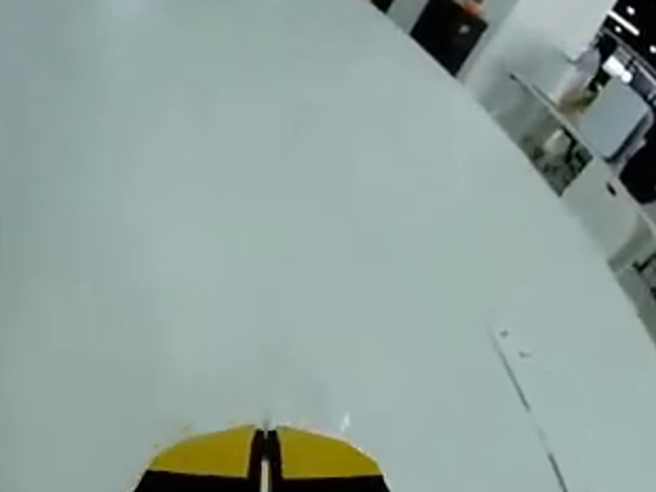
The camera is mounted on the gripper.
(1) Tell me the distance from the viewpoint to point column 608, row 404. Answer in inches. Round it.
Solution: 21
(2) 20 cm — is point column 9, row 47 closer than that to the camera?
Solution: no
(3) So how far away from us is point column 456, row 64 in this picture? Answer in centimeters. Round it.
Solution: 255
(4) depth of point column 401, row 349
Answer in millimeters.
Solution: 401
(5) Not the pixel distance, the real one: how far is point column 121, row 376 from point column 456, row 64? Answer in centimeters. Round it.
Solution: 276
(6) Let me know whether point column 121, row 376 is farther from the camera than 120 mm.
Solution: yes
